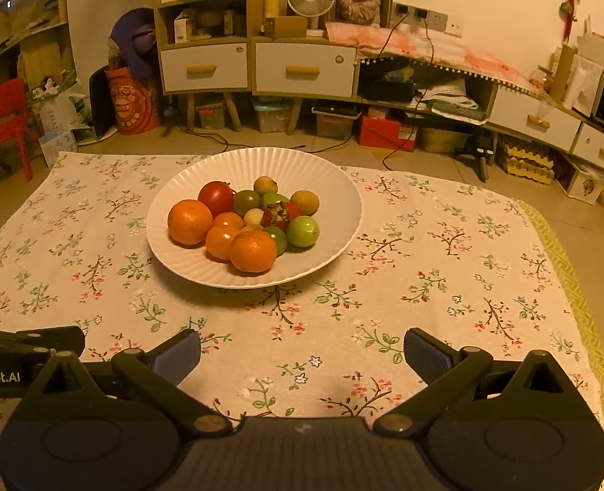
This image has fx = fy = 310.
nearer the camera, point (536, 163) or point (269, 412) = point (269, 412)
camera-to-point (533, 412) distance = 47 mm
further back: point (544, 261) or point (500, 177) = point (500, 177)
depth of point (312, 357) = 182 mm
